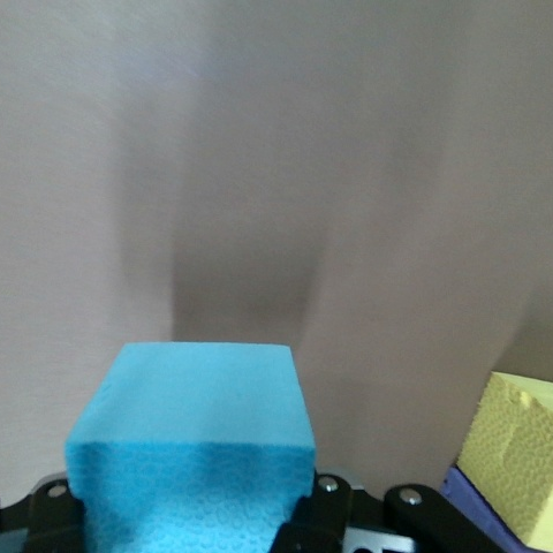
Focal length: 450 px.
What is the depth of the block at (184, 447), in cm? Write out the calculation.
Physical size ≈ 5.7 cm
Edges: (66, 447), (313, 447)
Size in pixels = 313 - 66 = 247 px
Depth = focal length × physical size / size in pixels = 450 × 5.7 / 247 = 10.4 cm
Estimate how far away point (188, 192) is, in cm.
20.0
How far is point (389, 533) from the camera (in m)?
0.10
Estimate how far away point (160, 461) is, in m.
0.10
